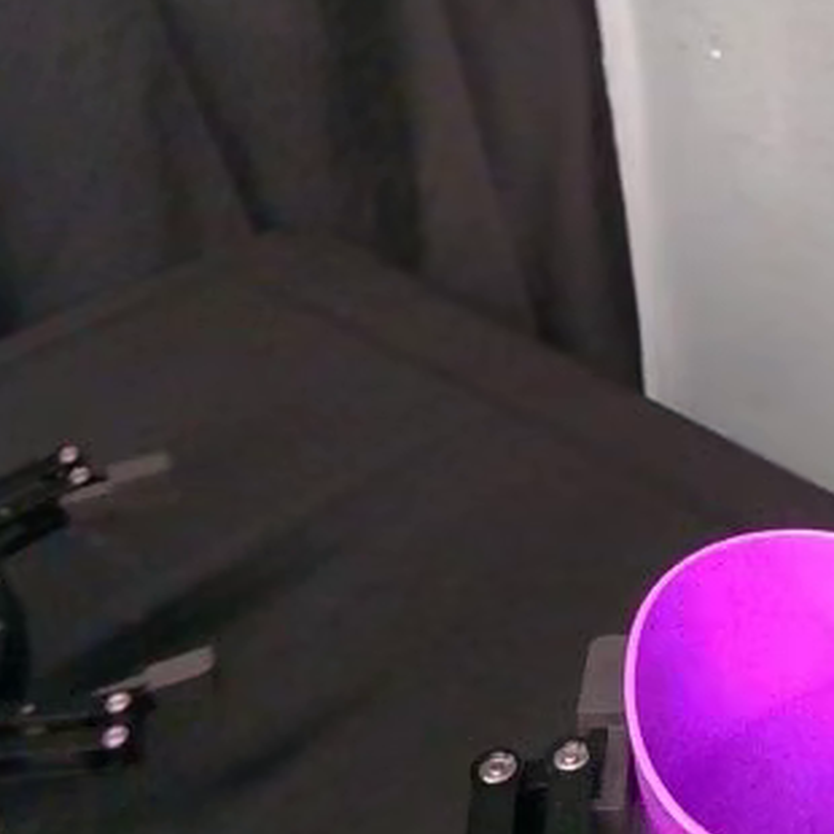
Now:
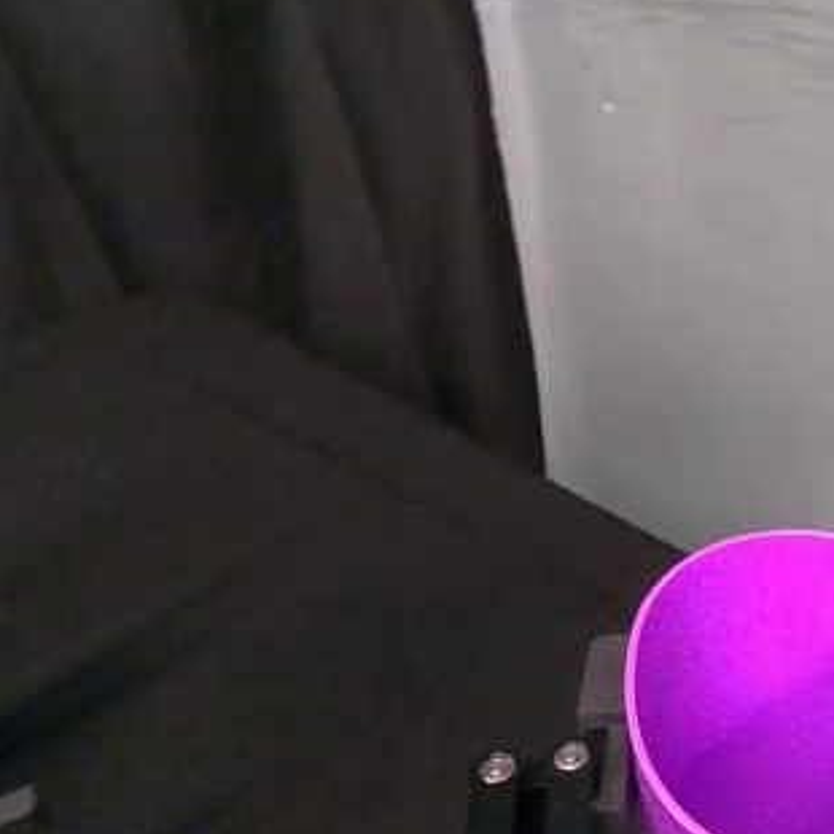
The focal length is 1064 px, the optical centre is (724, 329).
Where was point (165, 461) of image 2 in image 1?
[300, 384]
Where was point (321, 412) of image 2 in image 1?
[444, 342]
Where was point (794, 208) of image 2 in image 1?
out of view
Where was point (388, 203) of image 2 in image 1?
[501, 148]
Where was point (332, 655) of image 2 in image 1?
[462, 562]
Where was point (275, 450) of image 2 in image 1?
[402, 376]
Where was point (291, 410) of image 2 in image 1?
[416, 339]
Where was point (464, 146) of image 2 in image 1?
[575, 92]
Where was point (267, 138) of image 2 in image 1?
[388, 83]
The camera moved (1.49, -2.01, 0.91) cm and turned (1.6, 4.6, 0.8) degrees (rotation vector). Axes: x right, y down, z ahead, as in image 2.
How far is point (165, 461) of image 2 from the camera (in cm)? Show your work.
Same point in image 1: (300, 384)
Lens distortion: small
With the camera's turn undone = (300, 384) rotated by (-1.6, -4.6, -0.8) degrees = (198, 423)
Parallax in y = 423 - 461 = -38 px
Pixels from centre = 423 - 329 = 94 px
Depth = (focal length * move down - pixels from centre * move ahead) / parallax = (1064 * (-2.01) - 94 * 0.91) / (-38) = (-2138.64 - 85.54) / (-38) = -2224.18 / (-38) = 58.5 cm
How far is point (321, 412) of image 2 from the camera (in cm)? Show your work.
Same point in image 1: (444, 342)
Lens distortion: small
With the camera's turn undone = (444, 342) rotated by (-1.6, -4.6, -0.8) degrees = (351, 377)
Parallax in y = 377 - 412 = -35 px
Pixels from centre = 377 - 329 = 48 px
Depth = (focal length * move down - pixels from centre * move ahead) / parallax = (1064 * (-2.01) - 48 * 0.91) / (-35) = (-2138.64 - 43.68) / (-35) = -2182.32 / (-35) = 62.4 cm
